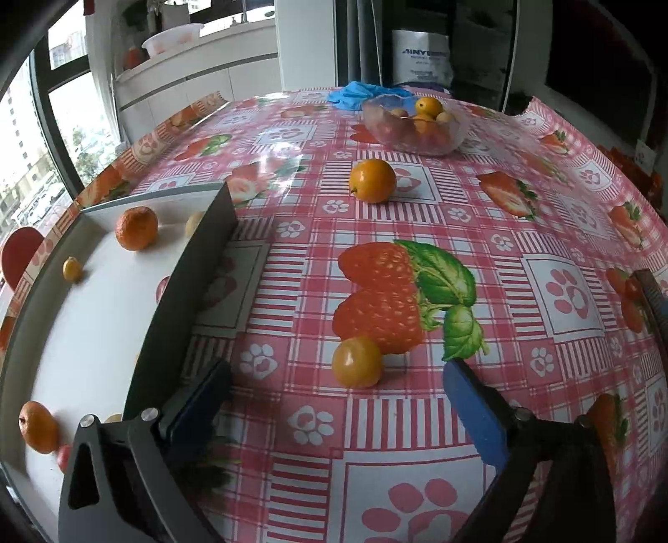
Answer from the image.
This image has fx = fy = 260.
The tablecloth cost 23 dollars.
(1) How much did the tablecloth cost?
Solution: 23 dollars
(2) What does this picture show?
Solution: It shows gripper jaws over a table with a strawberry-print cloth, scattered round fruits, a shallow tray and a clear bowl of fruit.
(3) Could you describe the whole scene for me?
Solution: A table covered with a red, pink and white cloth printed with strawberries and paw prints fills most of the view, with a few orange and yellow fruits resting on it. A shallow white tray with dark sides holds more fruit on the left, and a clear bowl of fruit sits near the far edge beside something crumpled and blue. Dark gripper parts reach in from the bottom, and a window looks out on buildings and trees at the upper left.
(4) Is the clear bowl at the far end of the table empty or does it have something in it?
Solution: It has fruit in it
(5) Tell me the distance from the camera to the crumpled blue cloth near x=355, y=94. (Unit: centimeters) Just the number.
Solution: 34.7
